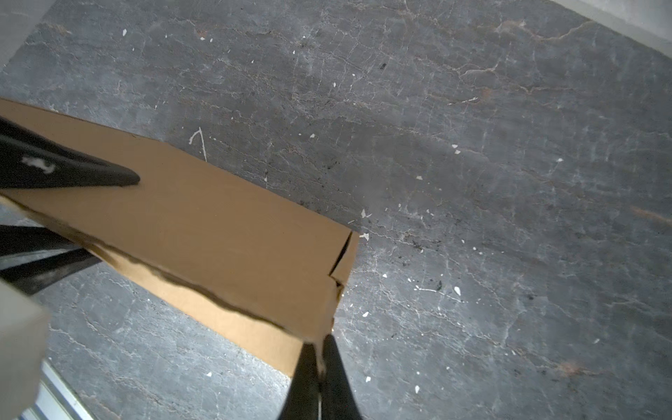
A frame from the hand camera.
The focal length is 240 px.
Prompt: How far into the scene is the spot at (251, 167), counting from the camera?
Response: 30.1 cm

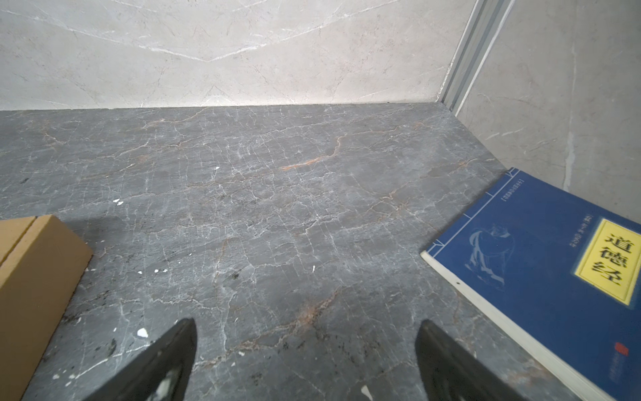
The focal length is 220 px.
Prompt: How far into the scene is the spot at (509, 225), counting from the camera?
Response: 21.7 cm

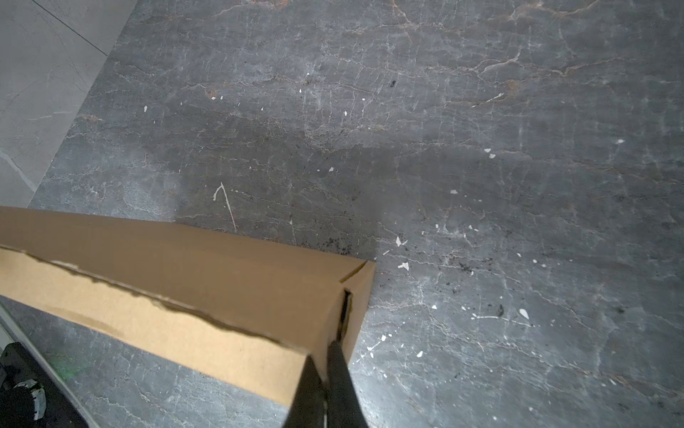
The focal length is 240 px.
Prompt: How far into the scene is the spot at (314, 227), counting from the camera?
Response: 28.6 cm

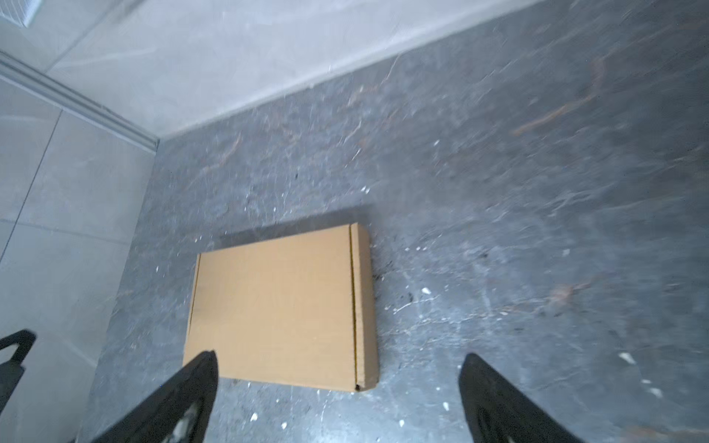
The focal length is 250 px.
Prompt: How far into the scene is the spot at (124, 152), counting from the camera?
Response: 69.7 cm

